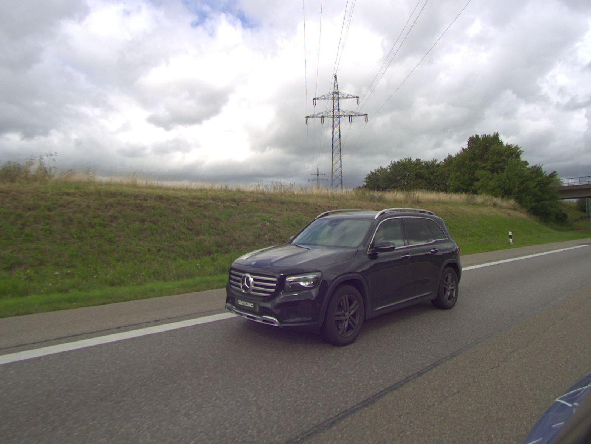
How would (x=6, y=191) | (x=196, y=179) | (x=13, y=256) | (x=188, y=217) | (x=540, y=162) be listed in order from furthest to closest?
(x=540, y=162) → (x=196, y=179) → (x=188, y=217) → (x=6, y=191) → (x=13, y=256)

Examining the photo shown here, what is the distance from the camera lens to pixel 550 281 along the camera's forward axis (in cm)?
951

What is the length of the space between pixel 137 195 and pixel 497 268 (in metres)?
11.9

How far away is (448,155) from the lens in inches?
2385

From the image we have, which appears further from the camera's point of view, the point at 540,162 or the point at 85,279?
the point at 540,162

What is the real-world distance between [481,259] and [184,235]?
35.9 feet

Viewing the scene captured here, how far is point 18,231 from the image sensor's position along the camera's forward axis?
8.77 meters

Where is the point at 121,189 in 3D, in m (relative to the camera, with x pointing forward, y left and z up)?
(12.10, 5.91, 1.06)

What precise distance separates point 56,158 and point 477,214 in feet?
97.5

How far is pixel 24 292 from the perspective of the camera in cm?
726

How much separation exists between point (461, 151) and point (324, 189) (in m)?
40.9

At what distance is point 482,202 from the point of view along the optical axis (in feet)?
116

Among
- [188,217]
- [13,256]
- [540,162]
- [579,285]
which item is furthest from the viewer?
[540,162]

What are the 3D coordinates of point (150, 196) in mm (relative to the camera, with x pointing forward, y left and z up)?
(12433, 5027, 842)

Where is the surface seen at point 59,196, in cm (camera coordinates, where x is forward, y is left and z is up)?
(1029, 690, 71)

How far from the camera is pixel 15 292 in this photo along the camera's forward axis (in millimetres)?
7099

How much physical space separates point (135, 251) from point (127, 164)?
4.55 meters

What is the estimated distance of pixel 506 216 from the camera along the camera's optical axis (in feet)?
115

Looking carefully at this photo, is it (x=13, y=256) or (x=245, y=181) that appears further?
(x=245, y=181)

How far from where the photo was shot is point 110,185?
40.1ft

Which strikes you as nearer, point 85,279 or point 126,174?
point 85,279

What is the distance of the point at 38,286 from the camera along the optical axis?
24.7 feet

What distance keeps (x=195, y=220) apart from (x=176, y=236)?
1.10 m
